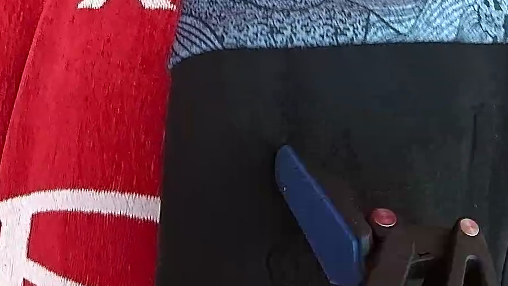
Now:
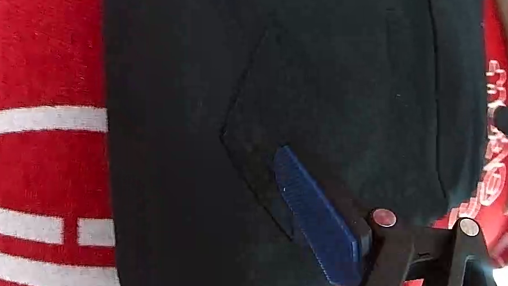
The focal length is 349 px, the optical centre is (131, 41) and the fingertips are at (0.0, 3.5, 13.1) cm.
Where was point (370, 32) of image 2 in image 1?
[455, 139]
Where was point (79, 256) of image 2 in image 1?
out of view
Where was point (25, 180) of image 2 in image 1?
[87, 256]
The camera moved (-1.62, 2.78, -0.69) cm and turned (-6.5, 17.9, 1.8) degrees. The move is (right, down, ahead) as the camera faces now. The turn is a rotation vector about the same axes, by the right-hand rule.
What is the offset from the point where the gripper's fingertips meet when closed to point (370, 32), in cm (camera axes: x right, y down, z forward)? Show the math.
Match in image 1: (455, 139)
Lens distortion: too large to triangulate
Depth by eye: about 13.9 cm
Right of the camera: about 11.5 cm
Down from the camera: about -0.4 cm
Offset = (right, down, depth) - fingertips = (11.5, -0.4, 13.9) - (0.0, 3.5, 13.1) = (11.5, -3.9, 0.8) cm
If I closed now, would that point be between the fingertips? no
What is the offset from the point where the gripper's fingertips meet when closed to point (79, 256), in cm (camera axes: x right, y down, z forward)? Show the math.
Match in image 1: out of view, so can't triangulate
Depth by eye: about 15.7 cm
Right of the camera: about -2.7 cm
Down from the camera: about 11.3 cm
Offset = (right, down, depth) - fingertips = (-2.7, 11.3, 15.7) - (0.0, 3.5, 13.1) = (-2.7, 7.8, 2.6) cm
If I closed now, would that point be between the fingertips? no
